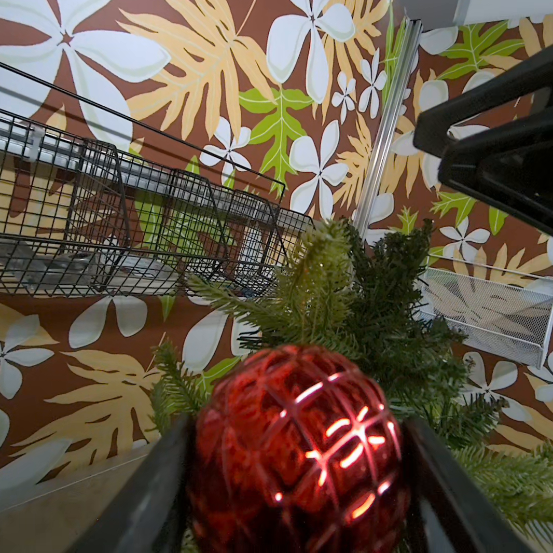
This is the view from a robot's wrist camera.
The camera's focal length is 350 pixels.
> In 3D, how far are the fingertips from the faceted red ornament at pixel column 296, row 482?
My estimate: 31 mm.
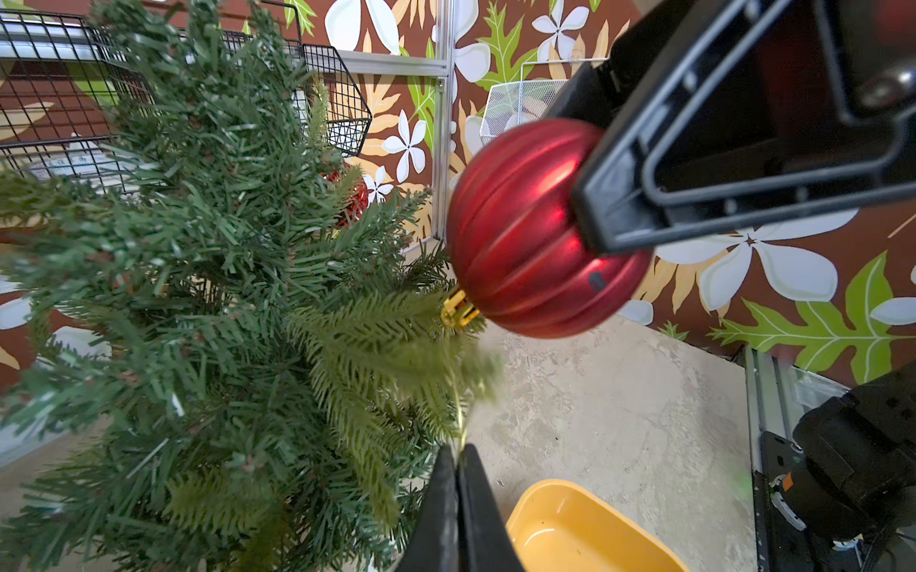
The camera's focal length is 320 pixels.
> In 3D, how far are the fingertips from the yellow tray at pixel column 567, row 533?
My estimate: 323 mm.
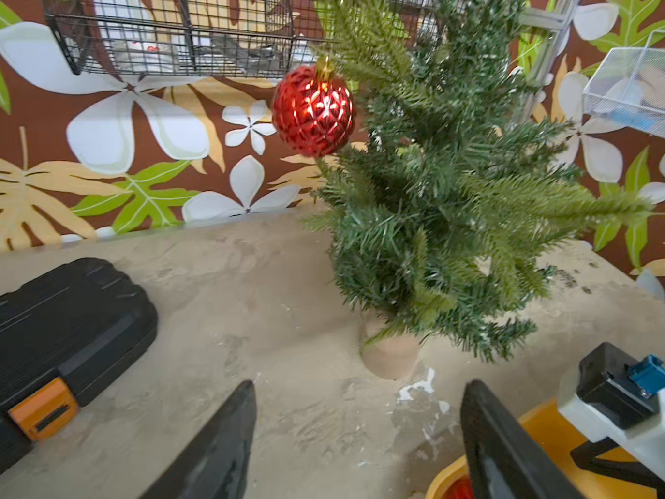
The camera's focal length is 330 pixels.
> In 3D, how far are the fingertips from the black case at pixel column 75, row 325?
My estimate: 387 mm.
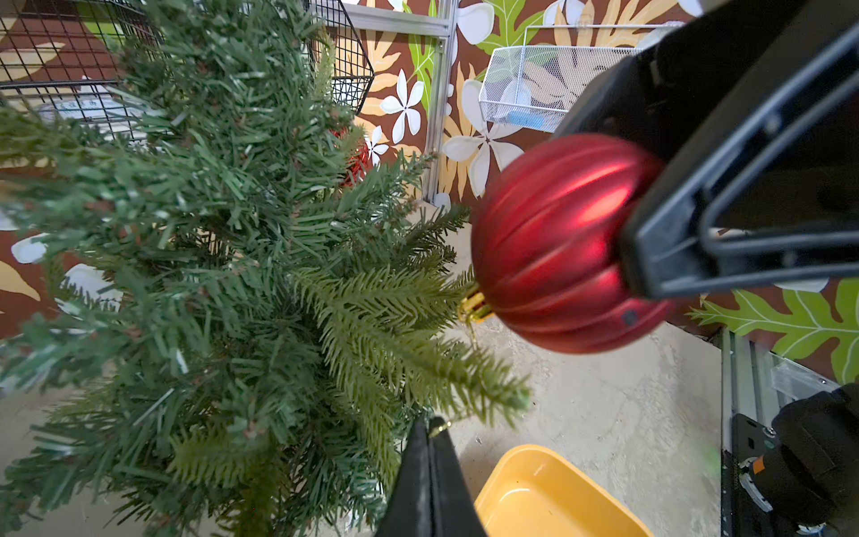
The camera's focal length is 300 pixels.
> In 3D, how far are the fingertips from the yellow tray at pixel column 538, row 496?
My estimate: 321 mm.
